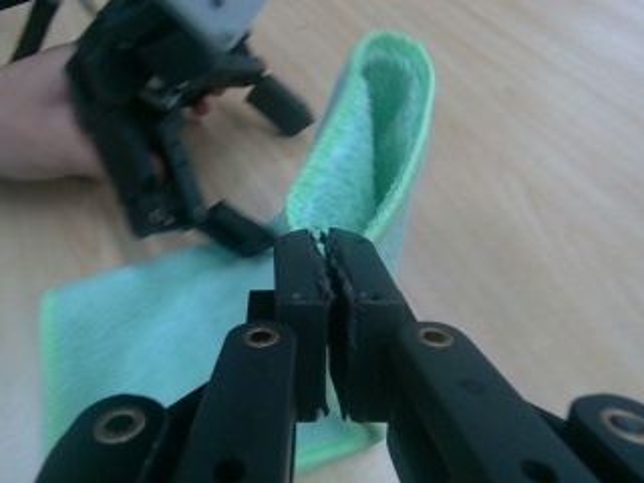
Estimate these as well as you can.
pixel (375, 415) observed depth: 7.9 cm
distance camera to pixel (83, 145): 20.9 cm
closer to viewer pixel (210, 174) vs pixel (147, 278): pixel (147, 278)
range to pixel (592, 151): 28.3 cm
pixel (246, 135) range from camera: 28.8 cm
